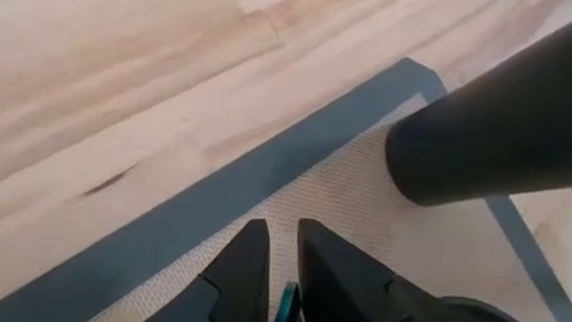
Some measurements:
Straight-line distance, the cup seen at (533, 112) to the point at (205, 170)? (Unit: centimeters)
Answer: About 15.0 cm.
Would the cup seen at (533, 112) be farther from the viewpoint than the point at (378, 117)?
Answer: No.
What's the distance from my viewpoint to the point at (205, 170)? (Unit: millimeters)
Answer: About 220 mm.
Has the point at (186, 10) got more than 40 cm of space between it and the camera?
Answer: No.
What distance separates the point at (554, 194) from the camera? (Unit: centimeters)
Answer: About 37.5 cm.
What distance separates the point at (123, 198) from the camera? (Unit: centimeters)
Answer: About 19.6 cm.
